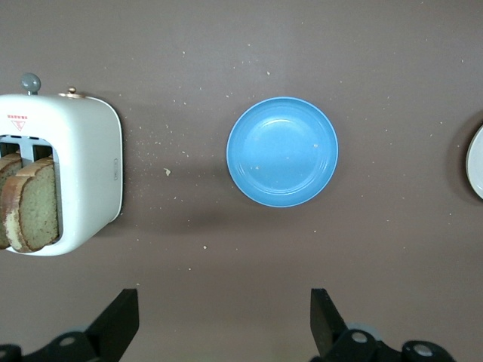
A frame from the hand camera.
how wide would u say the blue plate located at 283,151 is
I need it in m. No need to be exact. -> 0.20
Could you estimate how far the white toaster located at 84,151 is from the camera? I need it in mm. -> 397
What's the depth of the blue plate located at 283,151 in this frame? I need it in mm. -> 537
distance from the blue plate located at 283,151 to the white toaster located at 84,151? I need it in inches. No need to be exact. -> 13
